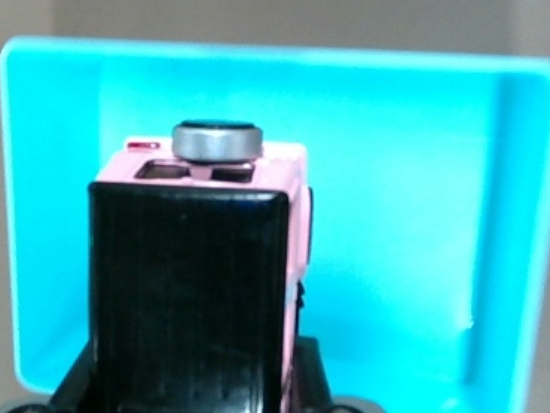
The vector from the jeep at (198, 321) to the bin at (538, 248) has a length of 215 mm.
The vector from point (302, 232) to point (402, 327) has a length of 286 mm.
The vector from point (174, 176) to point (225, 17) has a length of 291 mm.
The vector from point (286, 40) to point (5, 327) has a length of 353 mm.
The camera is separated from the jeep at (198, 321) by 122 mm.
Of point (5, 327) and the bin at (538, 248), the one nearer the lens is the bin at (538, 248).
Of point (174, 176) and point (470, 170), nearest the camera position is point (174, 176).
